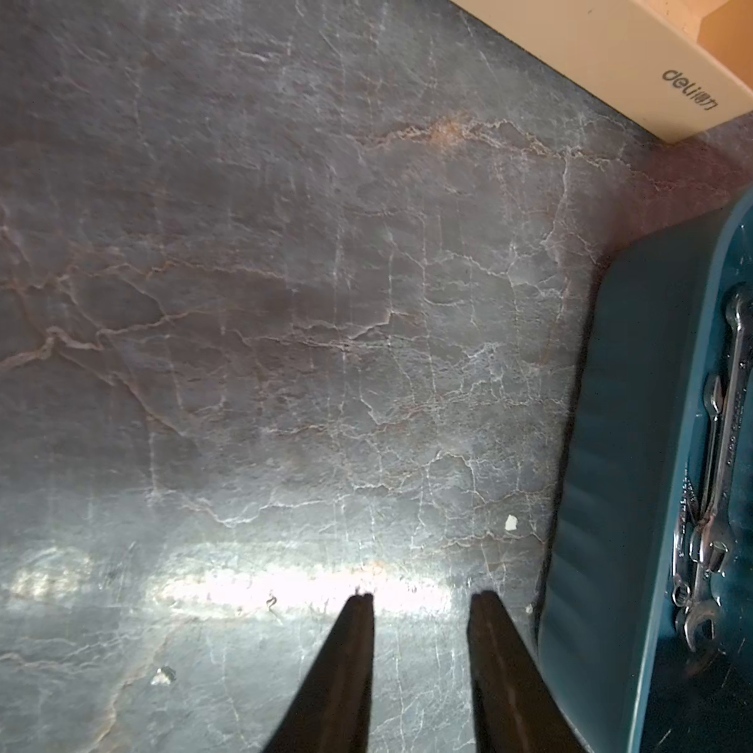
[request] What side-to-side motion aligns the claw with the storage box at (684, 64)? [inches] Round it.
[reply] right: 4 in
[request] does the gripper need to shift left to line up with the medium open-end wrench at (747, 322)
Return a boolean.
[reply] false
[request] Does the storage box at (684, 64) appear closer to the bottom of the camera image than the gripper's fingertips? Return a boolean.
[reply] false
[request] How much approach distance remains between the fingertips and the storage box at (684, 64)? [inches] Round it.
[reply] 5 in
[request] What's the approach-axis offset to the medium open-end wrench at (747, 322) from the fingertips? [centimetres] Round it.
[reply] 17 cm
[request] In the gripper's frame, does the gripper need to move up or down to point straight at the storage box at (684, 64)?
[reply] up
